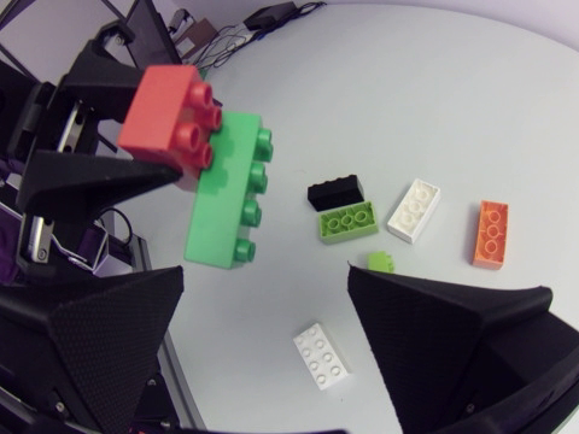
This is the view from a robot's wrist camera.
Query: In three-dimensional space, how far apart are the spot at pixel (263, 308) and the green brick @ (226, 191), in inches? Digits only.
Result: 9.9
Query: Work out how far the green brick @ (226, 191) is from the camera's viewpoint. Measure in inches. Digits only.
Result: 3.8
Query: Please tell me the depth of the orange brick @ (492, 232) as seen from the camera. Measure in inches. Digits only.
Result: 8.4
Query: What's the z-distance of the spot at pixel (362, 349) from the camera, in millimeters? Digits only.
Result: 241
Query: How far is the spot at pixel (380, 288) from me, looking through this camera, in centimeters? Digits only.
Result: 8.8
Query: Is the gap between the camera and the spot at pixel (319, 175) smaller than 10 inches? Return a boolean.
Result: false
